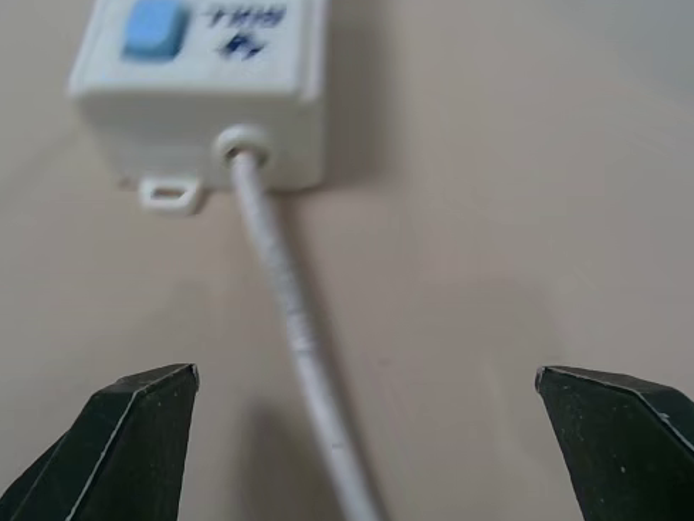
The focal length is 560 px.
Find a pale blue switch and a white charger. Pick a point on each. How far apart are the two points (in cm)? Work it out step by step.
Pale blue switch: pixel (156, 23), depth ≈ 13.6 cm
White charger: pixel (192, 75), depth ≈ 13.3 cm
Difference in the image plane ≈ 1.7 cm
Depth difference = 13.6 − 13.3 = 0.3 cm
Distance = √(difference in the image plane² + depth difference²) = √(1.7² + 0.3²) = 1.7 cm
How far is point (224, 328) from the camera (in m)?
0.15
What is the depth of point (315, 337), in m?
0.14
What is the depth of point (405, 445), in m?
0.14
